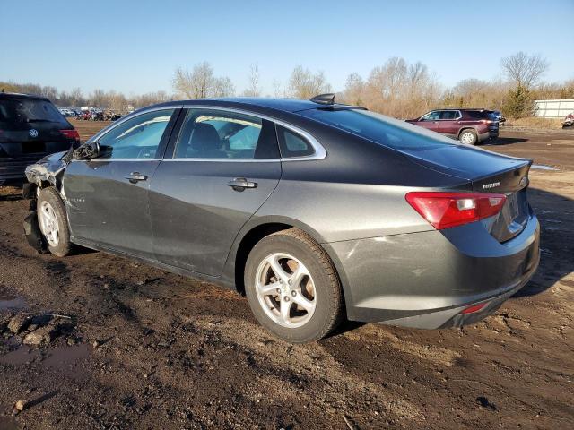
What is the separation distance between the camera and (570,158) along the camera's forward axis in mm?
14984

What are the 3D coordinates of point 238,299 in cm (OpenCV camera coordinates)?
(-41, 71, 382)

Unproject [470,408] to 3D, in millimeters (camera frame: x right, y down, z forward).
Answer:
(966, 1023, 2414)

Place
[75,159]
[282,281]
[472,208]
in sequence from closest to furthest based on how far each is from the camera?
[472,208]
[282,281]
[75,159]

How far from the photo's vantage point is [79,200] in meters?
4.37

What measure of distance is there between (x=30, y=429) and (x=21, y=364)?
2.31 ft

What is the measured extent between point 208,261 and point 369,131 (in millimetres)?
1492

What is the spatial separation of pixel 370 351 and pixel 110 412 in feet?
5.22

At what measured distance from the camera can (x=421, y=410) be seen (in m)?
2.41

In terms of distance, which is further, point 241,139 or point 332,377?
point 241,139

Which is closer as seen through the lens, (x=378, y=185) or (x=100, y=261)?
(x=378, y=185)

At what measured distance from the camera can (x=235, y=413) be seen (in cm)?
238

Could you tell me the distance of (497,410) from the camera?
2402 mm

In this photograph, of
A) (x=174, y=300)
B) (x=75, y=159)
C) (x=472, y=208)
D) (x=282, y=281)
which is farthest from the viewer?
(x=75, y=159)

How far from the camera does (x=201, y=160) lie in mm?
3480

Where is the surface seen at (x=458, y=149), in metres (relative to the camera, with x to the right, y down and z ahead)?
(1.21, -0.46, 3.23)

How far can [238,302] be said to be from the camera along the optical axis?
3.76 m

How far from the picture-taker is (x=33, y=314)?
349 cm

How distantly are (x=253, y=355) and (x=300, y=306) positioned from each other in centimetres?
43

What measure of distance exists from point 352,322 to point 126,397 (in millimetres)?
1654

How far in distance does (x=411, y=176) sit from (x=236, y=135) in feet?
4.64

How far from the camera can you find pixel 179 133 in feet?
12.2

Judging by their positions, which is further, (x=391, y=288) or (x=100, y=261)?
(x=100, y=261)
